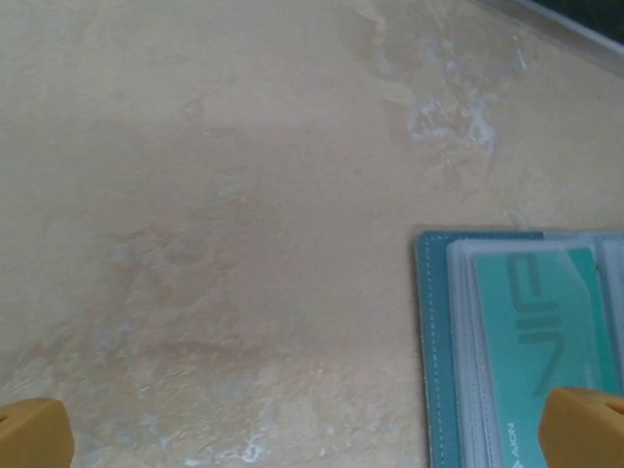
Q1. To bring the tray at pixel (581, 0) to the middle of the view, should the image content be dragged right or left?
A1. left

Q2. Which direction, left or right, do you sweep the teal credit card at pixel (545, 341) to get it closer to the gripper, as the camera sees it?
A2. left

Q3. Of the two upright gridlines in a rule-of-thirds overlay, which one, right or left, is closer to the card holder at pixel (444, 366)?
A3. right

